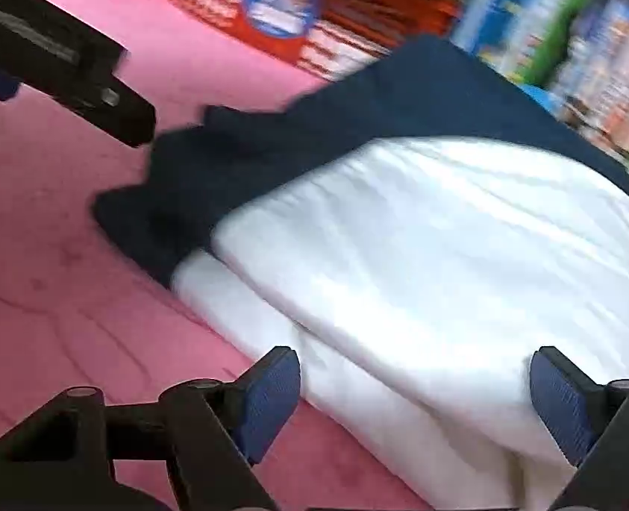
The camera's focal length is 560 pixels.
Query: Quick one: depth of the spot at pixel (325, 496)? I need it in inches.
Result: 6.5 inches
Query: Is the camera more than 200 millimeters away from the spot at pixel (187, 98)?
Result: Yes
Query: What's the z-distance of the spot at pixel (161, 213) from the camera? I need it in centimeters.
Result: 22.3 centimeters
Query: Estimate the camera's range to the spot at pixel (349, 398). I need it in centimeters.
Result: 18.1 centimeters
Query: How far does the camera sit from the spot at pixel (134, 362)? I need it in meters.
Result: 0.179 meters
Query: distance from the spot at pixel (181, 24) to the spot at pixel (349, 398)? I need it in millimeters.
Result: 489 millimeters
